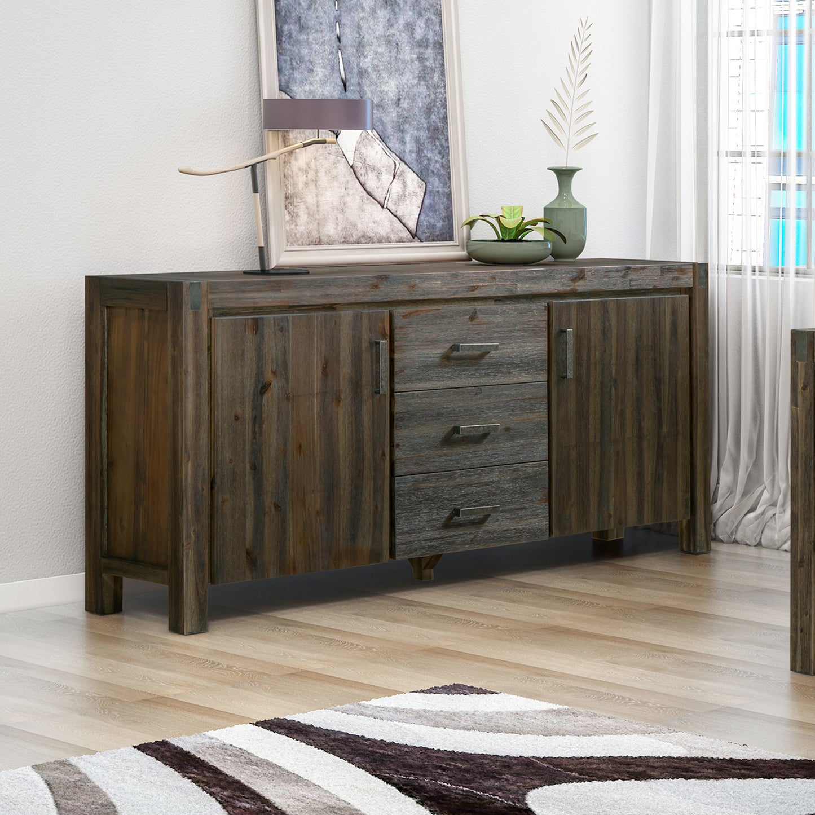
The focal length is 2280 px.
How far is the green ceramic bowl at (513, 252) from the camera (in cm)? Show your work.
Edge pixels: (466, 251), (551, 251)
True size ≈ 24.5 cm
Size in pixels = 551 - 466 = 85 px
Depth = focal length × true size / size in pixels = 2280 × 24.5 / 85 = 657.2 cm
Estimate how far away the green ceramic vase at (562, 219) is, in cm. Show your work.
Edge pixels: (563, 166), (566, 259)
True size ≈ 28.7 cm
Size in pixels = √((566 - 563)² + (259 - 166)²) = 93 px
Depth = focal length × true size / size in pixels = 2280 × 28.7 / 93 = 703.6 cm
